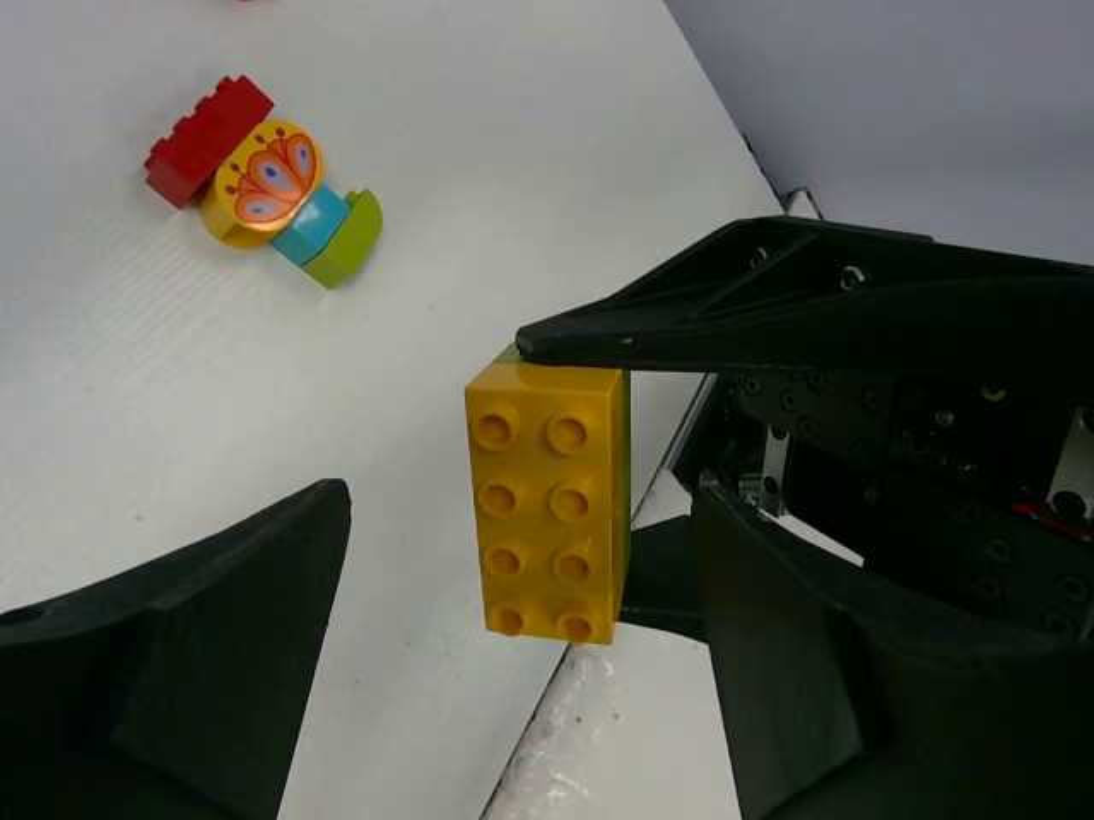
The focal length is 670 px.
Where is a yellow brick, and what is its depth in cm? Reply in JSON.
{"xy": [544, 426], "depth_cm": 13.9}
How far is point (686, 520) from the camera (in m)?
0.211
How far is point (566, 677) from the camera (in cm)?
45.1
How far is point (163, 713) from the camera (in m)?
0.078
